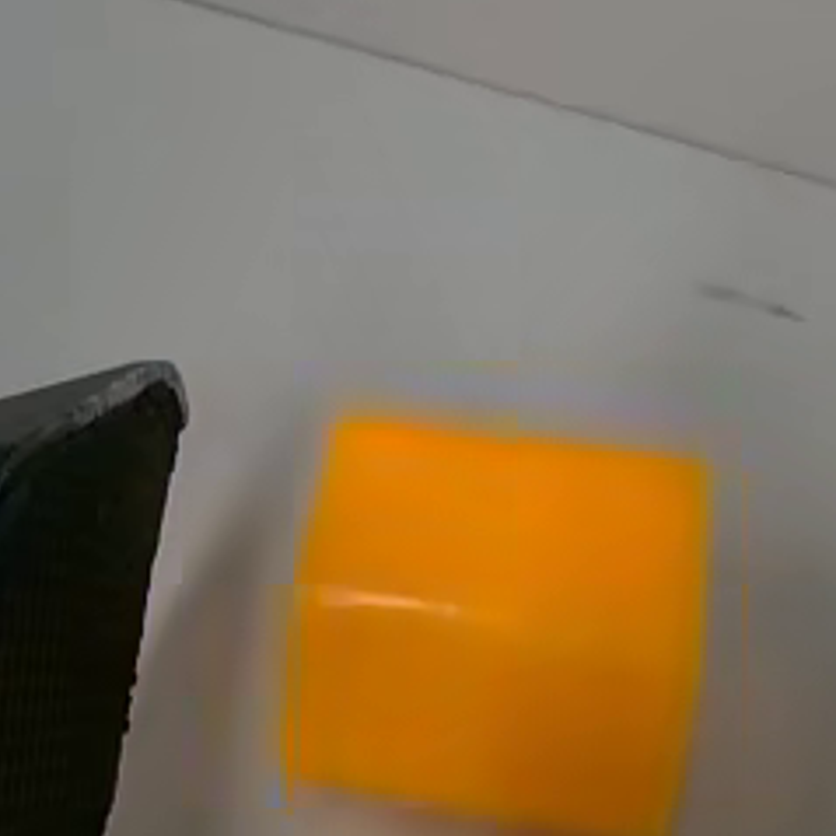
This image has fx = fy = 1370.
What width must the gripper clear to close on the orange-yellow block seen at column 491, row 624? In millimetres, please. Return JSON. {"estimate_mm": 30}
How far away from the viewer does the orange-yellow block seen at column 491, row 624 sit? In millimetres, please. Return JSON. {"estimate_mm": 99}
